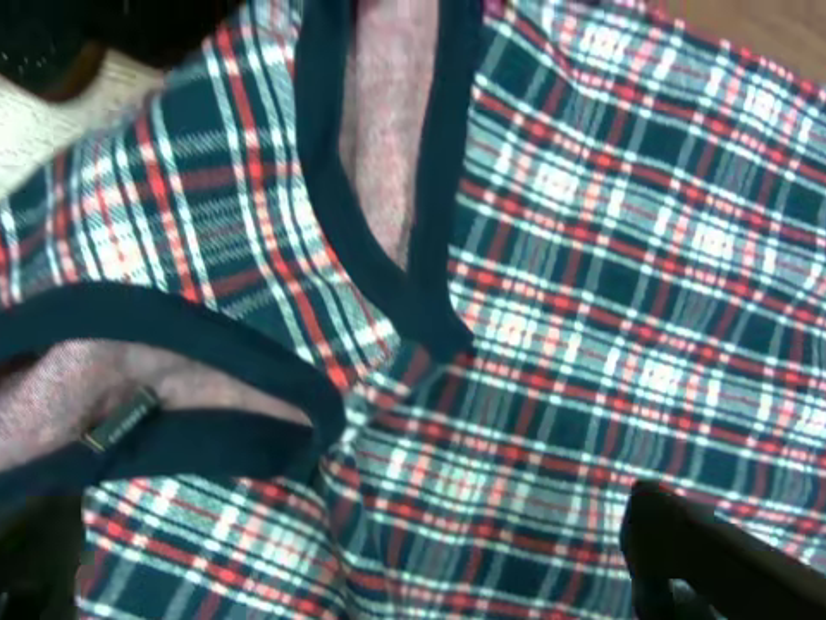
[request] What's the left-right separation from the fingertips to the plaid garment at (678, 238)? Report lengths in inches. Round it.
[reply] 6 inches right, more or less.
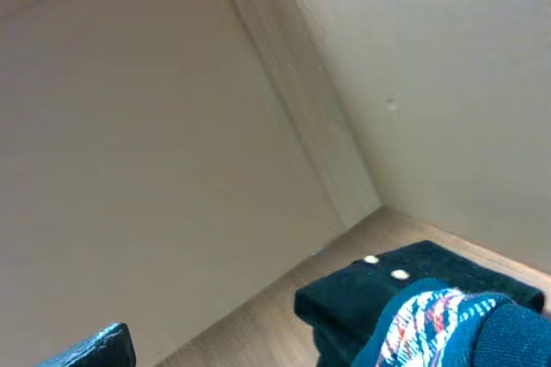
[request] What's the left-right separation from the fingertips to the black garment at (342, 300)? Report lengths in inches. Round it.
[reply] 1 inch right, more or less.
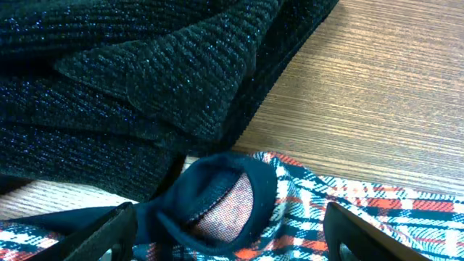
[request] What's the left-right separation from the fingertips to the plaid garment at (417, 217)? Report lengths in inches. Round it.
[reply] 4 inches right, more or less.
